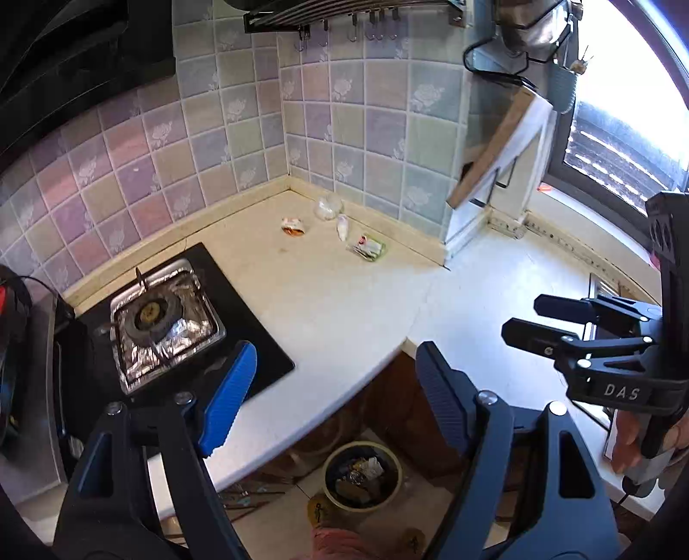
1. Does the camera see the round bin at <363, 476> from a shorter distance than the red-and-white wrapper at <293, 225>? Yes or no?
No
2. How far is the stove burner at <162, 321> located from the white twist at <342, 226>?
0.479 meters
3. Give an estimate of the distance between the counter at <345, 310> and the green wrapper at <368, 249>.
0.180 meters
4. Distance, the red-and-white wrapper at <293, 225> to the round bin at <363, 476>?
0.928 meters
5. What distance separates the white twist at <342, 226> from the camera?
0.669 meters
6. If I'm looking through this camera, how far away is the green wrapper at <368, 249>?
0.620 meters
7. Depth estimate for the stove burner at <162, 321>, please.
0.438 meters
